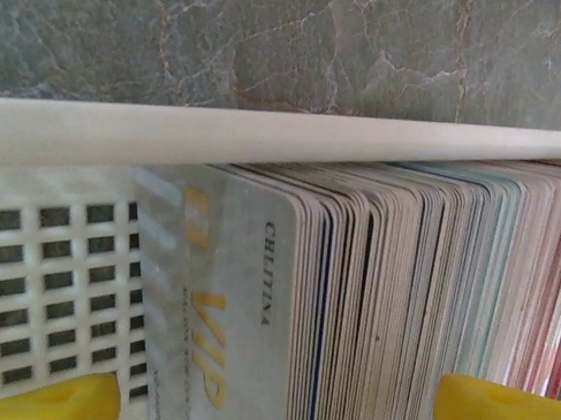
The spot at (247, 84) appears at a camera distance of twelve centimetres.
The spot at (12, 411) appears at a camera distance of seven centimetres.
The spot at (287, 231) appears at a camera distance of seven centimetres.
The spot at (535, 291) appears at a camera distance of twelve centimetres.
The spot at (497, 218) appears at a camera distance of nine centimetres.
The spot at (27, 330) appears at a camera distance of ten centimetres.
